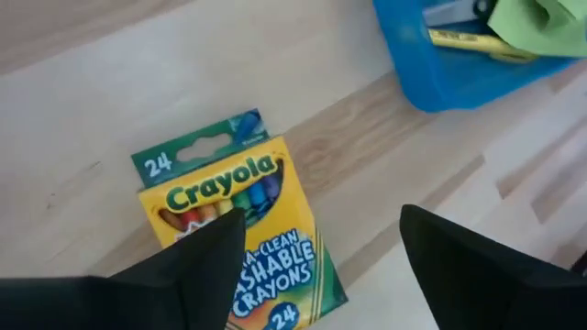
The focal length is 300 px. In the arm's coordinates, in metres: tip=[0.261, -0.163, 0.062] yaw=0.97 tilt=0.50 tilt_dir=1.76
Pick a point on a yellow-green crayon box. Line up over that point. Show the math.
Yellow-green crayon box: at (264, 246)
Where the gripper would land: (284, 205)
Gap right in the image ~ -0.010 m
Gap up in the image ~ -0.019 m
Image right, in the arm's axes = (cos(yaw), sin(yaw)) = (cos(0.97), sin(0.97)) = (0.565, 0.825)
Image up, in the arm's axes = (-sin(yaw), cos(yaw)) = (-0.825, 0.565)
Move = gap right * image right + gap up * image up = -0.010 * (0.565, 0.825) + (-0.019) * (-0.825, 0.565) = (0.010, -0.019) m
Target = tip + move = (0.261, -0.163) + (0.010, -0.019) = (0.271, -0.182) m
Distance to move = sqrt(0.010**2 + (-0.019)**2) = 0.021 m
Already lined up (within 0.02 m)? 0.021 >= 0.02, so no
